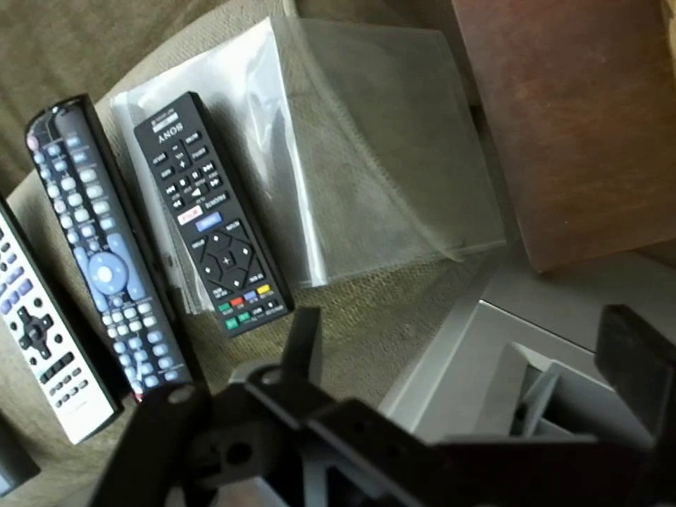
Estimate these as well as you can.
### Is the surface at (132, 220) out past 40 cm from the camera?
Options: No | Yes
No

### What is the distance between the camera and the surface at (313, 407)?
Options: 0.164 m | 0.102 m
0.102 m

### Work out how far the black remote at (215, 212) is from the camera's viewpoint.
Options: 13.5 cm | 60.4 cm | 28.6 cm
28.6 cm

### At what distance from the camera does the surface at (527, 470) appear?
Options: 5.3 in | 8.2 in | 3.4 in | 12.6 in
3.4 in

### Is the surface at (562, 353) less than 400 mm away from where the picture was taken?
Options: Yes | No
Yes

